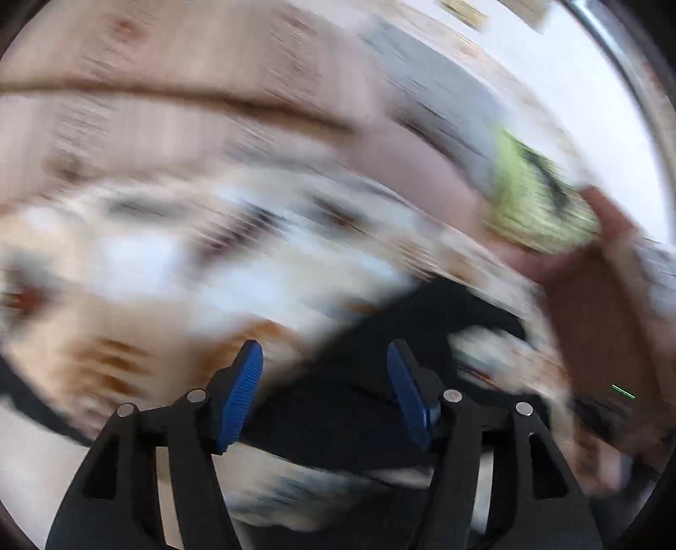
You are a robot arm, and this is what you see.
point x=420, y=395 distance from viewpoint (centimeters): 7.6
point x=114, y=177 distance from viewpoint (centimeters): 23.5
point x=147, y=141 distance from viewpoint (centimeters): 24.3
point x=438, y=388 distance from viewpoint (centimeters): 7.8
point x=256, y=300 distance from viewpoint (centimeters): 25.8
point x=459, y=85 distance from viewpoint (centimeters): 55.0
